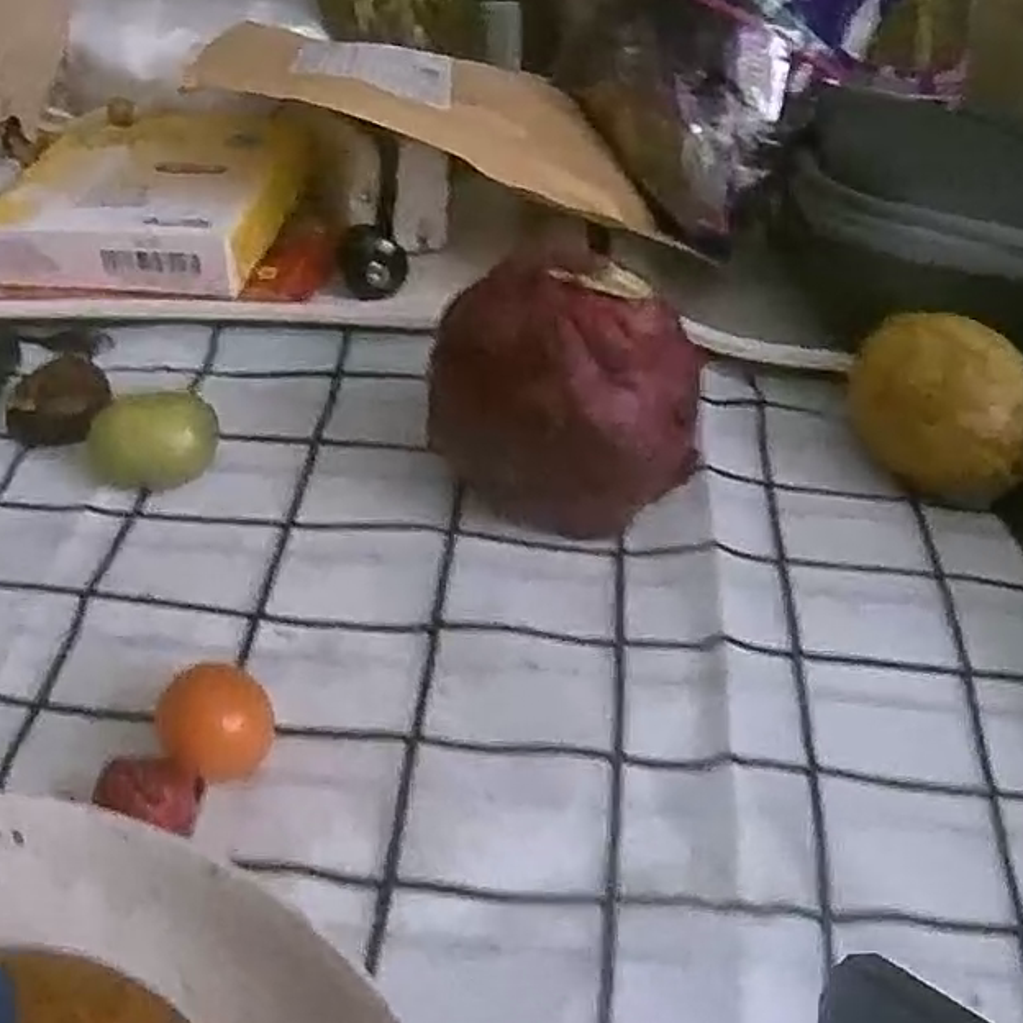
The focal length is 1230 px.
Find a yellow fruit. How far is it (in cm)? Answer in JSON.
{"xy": [943, 394], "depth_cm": 32.9}
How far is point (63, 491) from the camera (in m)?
0.358
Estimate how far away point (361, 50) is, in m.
0.440
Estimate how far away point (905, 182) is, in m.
0.353
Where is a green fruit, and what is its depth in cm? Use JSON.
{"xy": [159, 438], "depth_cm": 34.5}
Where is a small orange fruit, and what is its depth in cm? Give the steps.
Location: (213, 718)
Endpoints: (165, 691), (269, 753)
Apparent span = √((269 − 165)² + (753 − 691)²) = 121 px
Physical span ≈ 2.7 cm
Distance from the camera = focal length × physical span / apparent span = 1230 × 2.7 / 121 = 27.4 cm
